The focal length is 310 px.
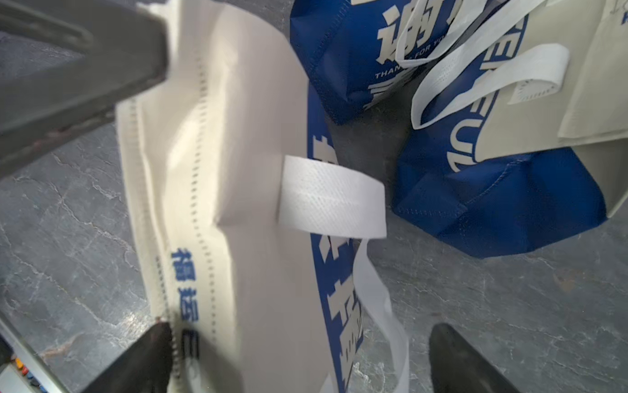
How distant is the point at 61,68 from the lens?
0.060 metres

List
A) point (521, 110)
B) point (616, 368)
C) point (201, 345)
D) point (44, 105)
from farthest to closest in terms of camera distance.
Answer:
point (616, 368)
point (521, 110)
point (201, 345)
point (44, 105)

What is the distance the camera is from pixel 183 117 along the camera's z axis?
7.4 cm

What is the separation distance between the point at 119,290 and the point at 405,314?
32.2cm

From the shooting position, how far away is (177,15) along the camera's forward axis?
0.223 ft

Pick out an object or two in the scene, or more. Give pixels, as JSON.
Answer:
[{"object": "white handle", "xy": [331, 200]}]

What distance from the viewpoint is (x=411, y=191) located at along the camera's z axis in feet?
1.091

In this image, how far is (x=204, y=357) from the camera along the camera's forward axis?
3.36 inches

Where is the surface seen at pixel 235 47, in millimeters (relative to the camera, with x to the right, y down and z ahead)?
(-21, -37, 77)

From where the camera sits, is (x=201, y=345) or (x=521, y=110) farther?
(x=521, y=110)

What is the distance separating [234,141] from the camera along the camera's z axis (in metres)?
0.078

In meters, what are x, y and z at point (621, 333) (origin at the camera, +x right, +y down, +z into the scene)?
(0.325, 0.134, 0.355)

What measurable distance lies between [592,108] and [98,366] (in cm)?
45.3

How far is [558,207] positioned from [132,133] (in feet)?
0.868

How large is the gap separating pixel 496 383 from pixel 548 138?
0.137 metres

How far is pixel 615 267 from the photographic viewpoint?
370mm

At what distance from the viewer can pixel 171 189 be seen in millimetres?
71

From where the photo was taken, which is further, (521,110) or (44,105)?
(521,110)
